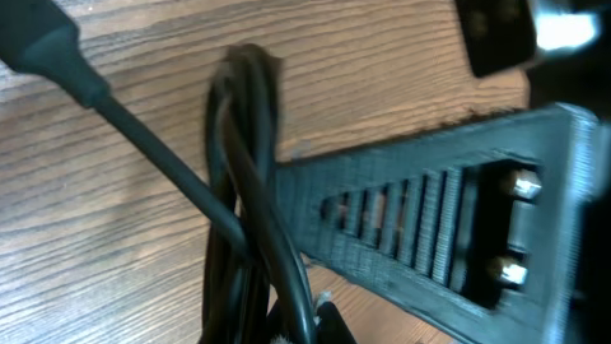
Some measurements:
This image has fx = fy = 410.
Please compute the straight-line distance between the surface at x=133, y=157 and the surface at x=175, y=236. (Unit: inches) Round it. approx. 3 in
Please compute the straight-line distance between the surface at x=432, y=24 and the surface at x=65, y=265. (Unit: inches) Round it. approx. 17 in
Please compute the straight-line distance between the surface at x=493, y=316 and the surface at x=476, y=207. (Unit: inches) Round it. approx. 1 in
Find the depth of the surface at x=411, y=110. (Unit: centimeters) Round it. approx. 49 cm
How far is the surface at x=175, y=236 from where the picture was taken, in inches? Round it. approx. 12 in
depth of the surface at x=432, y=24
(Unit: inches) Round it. approx. 19 in
